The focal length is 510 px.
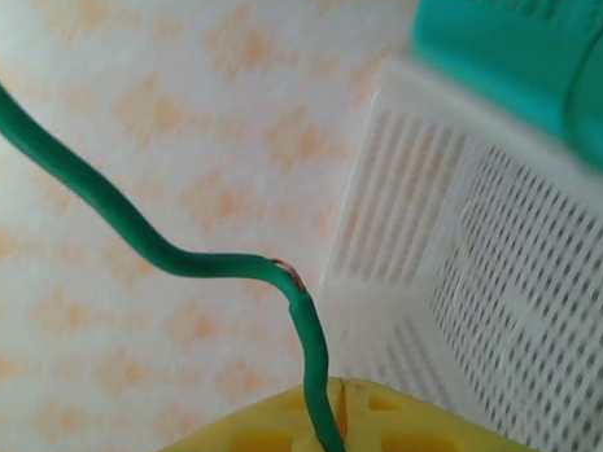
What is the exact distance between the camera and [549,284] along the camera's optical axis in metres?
0.321

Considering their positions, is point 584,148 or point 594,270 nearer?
point 584,148

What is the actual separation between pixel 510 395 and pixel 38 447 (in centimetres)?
51.2

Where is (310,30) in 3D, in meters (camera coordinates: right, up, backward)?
(0.008, 0.159, -0.409)

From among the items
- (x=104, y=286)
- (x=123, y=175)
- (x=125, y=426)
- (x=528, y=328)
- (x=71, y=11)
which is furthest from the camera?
(x=125, y=426)

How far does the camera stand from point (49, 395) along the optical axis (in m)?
0.553

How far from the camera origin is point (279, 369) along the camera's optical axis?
575 millimetres

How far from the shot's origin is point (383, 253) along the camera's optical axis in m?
0.485

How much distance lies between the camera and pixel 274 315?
53.9cm

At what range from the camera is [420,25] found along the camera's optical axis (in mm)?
345

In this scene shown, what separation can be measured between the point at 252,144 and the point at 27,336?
29.2 centimetres

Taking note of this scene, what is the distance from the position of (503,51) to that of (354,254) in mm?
249

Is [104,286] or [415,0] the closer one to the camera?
[415,0]

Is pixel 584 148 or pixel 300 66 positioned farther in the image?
pixel 300 66

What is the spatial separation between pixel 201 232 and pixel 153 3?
201 millimetres

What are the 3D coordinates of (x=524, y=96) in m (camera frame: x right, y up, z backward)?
(0.098, 0.057, -0.213)

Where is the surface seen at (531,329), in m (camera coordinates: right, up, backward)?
(0.155, -0.070, -0.331)

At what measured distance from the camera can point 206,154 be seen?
0.449 meters

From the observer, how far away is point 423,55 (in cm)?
32.7

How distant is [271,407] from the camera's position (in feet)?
0.262

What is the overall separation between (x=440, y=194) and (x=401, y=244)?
6.1cm

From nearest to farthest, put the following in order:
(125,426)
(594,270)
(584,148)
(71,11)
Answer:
(584,148)
(594,270)
(71,11)
(125,426)

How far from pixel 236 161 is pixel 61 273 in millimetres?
196
